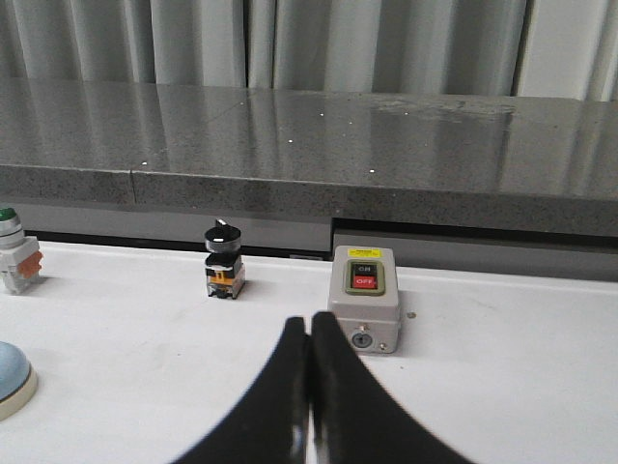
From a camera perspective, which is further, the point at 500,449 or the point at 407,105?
the point at 407,105

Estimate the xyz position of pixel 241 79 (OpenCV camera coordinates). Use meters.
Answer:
(-0.146, -0.322, 1.089)

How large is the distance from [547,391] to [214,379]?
0.827 feet

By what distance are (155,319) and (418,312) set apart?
0.802ft

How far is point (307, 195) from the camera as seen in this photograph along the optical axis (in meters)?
0.504

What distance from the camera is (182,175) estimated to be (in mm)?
516

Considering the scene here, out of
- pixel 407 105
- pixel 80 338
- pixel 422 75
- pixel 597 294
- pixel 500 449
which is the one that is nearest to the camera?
pixel 500 449

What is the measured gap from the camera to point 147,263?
20.98 inches

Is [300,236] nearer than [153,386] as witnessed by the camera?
No

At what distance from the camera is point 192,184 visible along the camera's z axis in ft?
1.695

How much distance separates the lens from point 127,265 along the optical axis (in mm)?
528

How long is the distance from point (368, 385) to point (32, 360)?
1.293 ft

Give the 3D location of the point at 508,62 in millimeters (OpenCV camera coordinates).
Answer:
(429, -335, 1015)

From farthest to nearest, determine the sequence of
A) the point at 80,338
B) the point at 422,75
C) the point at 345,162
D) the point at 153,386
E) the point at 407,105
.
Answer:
the point at 422,75 → the point at 407,105 → the point at 345,162 → the point at 80,338 → the point at 153,386

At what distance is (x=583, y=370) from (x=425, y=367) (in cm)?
12.5

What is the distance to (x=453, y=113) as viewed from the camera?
2.781 feet

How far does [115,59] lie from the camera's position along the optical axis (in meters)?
1.145

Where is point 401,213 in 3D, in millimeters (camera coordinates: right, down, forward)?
(99, -8, 495)

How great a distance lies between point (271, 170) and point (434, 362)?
0.268 m

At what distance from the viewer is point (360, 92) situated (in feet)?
3.559

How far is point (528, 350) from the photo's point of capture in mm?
402

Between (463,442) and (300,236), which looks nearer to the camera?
(463,442)

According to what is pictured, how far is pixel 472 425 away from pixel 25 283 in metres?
0.431
